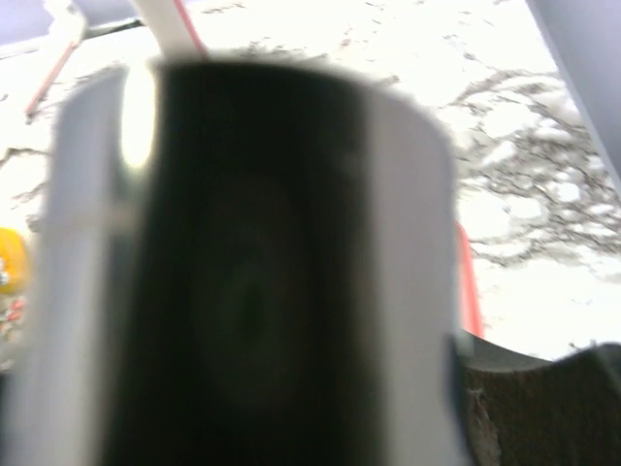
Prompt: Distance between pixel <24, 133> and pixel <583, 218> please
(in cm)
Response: about 63.5 cm

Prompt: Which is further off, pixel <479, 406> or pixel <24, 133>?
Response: pixel <24, 133>

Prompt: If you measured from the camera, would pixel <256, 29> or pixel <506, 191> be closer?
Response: pixel <506, 191>

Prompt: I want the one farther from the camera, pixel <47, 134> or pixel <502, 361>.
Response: pixel <47, 134>

